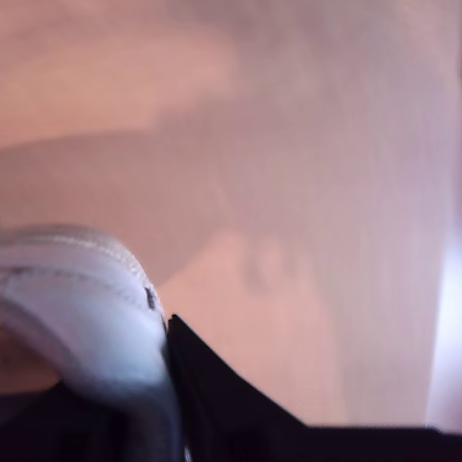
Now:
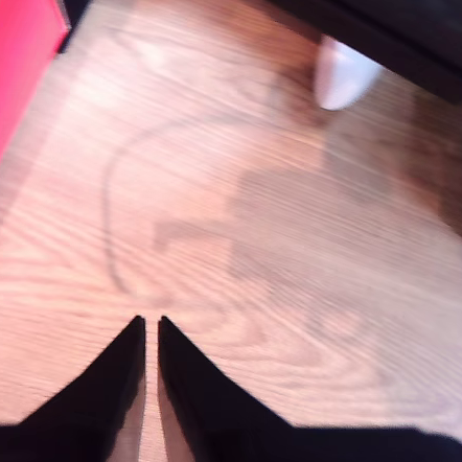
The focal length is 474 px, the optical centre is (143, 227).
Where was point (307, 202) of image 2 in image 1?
out of view
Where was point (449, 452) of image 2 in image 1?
on the gripper
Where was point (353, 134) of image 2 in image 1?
out of view
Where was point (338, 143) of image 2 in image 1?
out of view
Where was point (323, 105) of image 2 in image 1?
out of view
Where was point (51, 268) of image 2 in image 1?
out of view
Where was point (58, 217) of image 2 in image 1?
out of view
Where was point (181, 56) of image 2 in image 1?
out of view
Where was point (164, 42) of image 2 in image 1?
out of view
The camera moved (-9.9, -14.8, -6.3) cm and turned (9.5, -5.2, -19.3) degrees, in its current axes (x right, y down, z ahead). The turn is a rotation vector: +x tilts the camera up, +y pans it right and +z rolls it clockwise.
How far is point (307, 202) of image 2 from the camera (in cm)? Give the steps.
Same point in image 1: out of view, so can't triangulate
Depth ≈ 30.8 cm
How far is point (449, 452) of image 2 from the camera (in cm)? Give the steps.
Same point in image 1: it moves with the camera, so can't triangulate
Depth ≈ 5.4 cm
